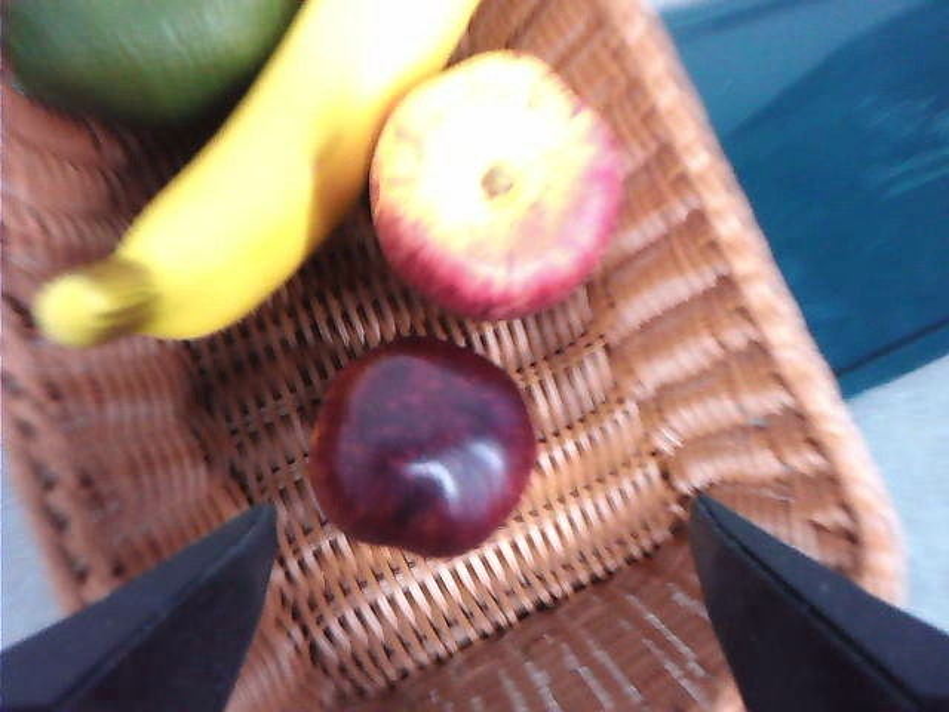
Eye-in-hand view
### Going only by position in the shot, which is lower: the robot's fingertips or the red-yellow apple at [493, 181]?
the robot's fingertips

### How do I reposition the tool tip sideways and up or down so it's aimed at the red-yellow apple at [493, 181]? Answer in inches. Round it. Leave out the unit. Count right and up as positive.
[0, 2]

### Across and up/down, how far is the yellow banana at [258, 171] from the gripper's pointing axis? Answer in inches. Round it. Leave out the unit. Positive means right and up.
[-2, 2]

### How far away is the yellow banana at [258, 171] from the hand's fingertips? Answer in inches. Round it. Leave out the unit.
5

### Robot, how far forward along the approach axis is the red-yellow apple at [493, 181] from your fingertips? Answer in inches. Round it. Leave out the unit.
3

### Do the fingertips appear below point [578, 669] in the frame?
no

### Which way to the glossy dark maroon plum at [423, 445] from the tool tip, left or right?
left

